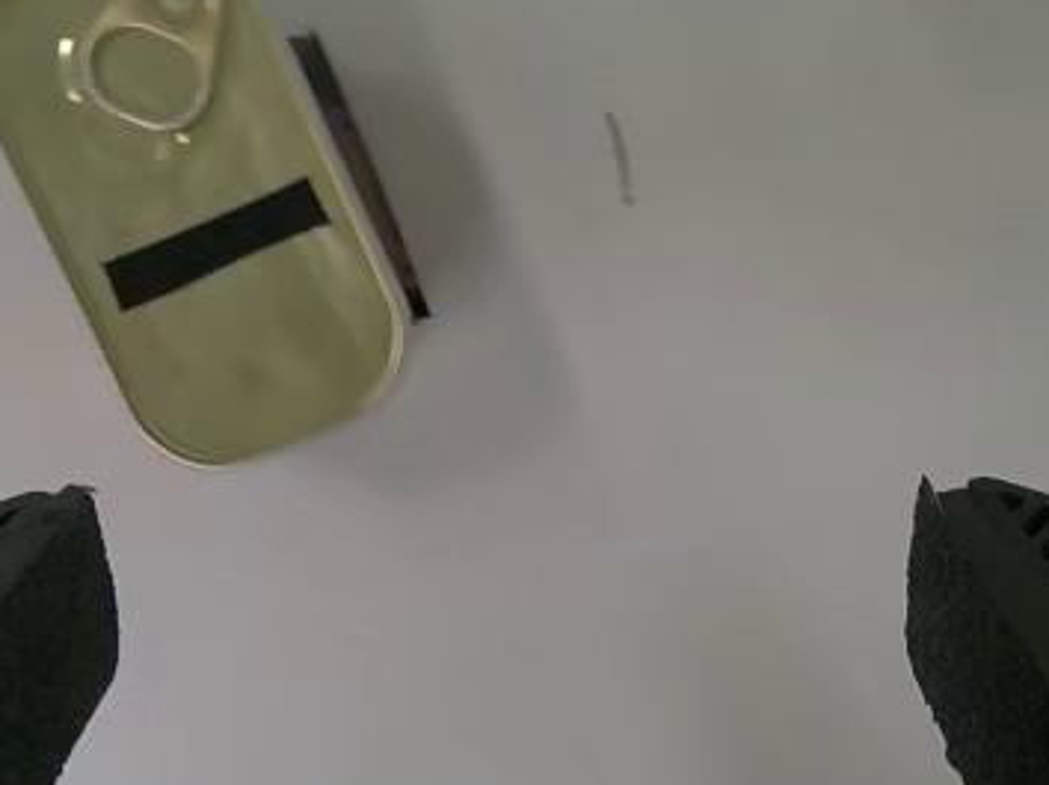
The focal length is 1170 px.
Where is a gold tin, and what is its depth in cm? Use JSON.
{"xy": [167, 146], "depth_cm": 22.0}
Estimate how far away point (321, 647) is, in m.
0.282
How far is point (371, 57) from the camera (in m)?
0.270
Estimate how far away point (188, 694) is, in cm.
27.7
